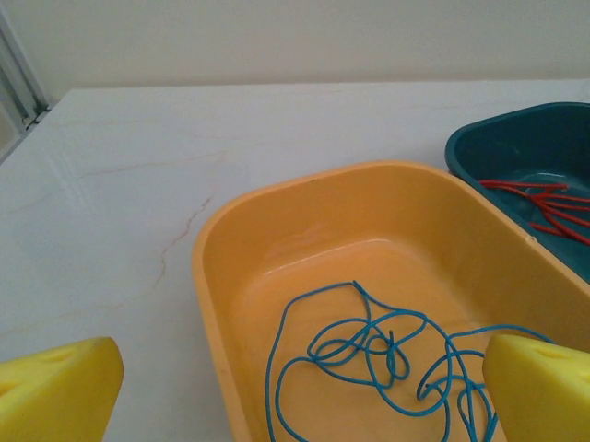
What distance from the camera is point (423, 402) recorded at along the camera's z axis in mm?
183

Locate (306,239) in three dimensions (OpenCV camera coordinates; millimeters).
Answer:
(7, 13, 239)

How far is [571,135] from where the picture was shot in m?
0.29

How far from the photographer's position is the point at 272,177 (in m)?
0.32

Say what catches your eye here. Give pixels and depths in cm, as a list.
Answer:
- orange tray [210, 276]: 17.7 cm

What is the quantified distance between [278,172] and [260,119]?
3.94 inches

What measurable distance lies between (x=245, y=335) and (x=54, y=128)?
335mm

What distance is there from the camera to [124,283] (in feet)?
0.79

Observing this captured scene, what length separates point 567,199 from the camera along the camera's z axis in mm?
287

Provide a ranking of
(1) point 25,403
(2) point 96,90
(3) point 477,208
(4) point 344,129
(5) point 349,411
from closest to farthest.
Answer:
1. (1) point 25,403
2. (5) point 349,411
3. (3) point 477,208
4. (4) point 344,129
5. (2) point 96,90

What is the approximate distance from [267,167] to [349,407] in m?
0.22

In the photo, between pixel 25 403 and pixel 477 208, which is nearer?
pixel 25 403

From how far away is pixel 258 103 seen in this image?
42.3cm

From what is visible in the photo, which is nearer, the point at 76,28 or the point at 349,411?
the point at 349,411

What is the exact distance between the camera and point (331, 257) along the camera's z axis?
0.25m

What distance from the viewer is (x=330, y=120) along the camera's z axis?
15.55 inches

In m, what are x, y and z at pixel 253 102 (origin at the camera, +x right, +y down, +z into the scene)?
(-0.050, -0.138, 0.423)

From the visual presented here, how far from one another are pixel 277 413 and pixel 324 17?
414 mm
